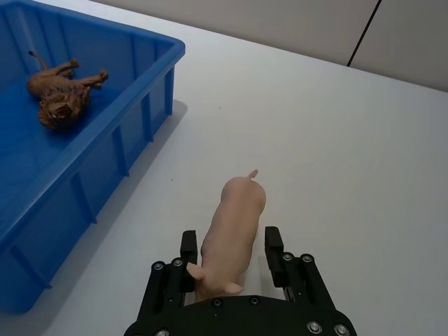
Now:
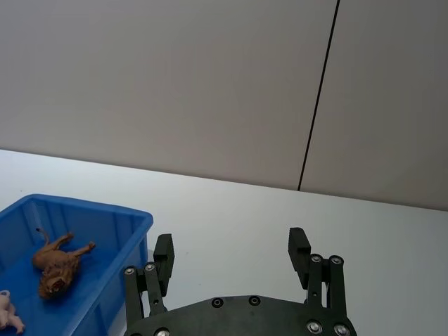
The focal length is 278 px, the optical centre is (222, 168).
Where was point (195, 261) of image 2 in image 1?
[230, 117]
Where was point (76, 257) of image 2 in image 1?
[84, 86]
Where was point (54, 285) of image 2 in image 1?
[58, 111]
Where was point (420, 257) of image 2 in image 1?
out of view
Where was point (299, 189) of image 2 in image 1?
[349, 64]
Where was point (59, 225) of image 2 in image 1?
[59, 51]
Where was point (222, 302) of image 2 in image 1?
on the gripper
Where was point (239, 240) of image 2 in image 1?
[281, 103]
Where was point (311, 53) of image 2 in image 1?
out of view
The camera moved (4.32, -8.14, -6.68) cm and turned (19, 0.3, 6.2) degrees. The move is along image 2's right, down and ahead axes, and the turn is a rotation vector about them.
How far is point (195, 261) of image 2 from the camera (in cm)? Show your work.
In image 1: (230, 117)
Lens distortion: small
Without the rotation = (230, 117) rotated by (-19, -0.3, -6.2) degrees = (228, 209)
Parallax in y = 209 - 261 = -52 px
Pixels from centre = 209 - 168 = 41 px
Depth = (focal length * move down - pixels from centre * move ahead) / parallax = (278 * (-8.14) - 41 * (-6.68)) / (-52) = (-2262.92 - (-273.88)) / (-52) = -1989.04 / (-52) = 38.3 cm
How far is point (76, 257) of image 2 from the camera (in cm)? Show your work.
In image 1: (84, 86)
Lens distortion: small
Without the rotation = (84, 86) rotated by (-19, -0.3, -6.2) degrees = (84, 195)
Parallax in y = 195 - 257 = -62 px
Pixels from centre = 195 - 168 = 27 px
Depth = (focal length * move down - pixels from centre * move ahead) / parallax = (278 * (-8.14) - 27 * (-6.68)) / (-62) = (-2262.92 - (-180.36)) / (-62) = -2082.56 / (-62) = 33.6 cm
